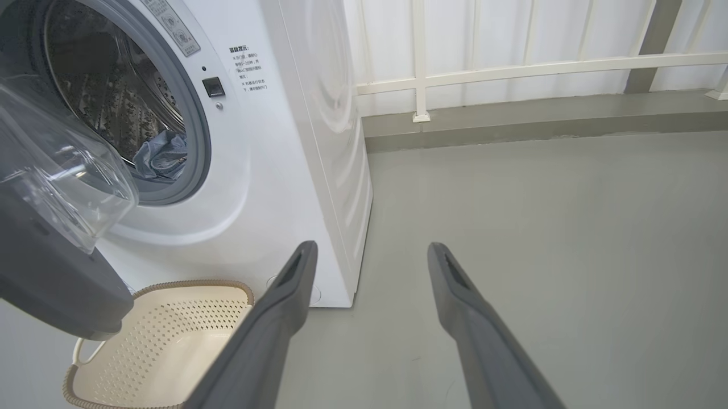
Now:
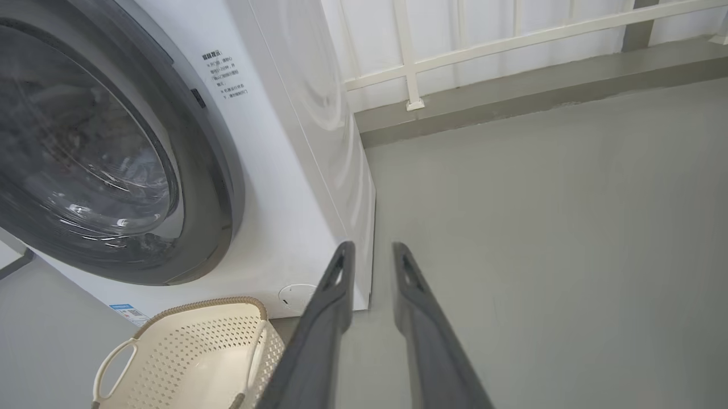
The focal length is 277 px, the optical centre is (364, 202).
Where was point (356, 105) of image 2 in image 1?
[365, 110]
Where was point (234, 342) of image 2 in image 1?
[217, 324]
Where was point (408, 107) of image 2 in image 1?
[414, 118]
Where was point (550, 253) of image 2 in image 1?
[530, 275]
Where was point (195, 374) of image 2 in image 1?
[174, 351]
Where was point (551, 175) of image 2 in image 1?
[541, 202]
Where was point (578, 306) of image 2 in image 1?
[550, 328]
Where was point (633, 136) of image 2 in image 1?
[624, 175]
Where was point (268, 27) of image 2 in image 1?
[294, 29]
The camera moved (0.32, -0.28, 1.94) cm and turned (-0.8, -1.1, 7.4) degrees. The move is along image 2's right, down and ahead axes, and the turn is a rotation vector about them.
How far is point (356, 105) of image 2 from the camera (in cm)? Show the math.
Same point in image 1: (365, 110)
Lens distortion: small
Corrected for the turn = (365, 110) rotated by (0.8, 1.1, -7.4) degrees = (358, 106)
Disparity in x = 358 - 356 = 2 px, too small to triangulate
Depth by eye ≈ 108.8 cm
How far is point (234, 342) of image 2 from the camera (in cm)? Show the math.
Same point in image 1: (217, 324)
Lens distortion: small
Corrected for the turn = (217, 324) rotated by (0.8, 1.1, -7.4) degrees = (241, 336)
Disparity in x = 241 - 234 = 7 px, too small to triangulate
Depth by eye ≈ 54.2 cm
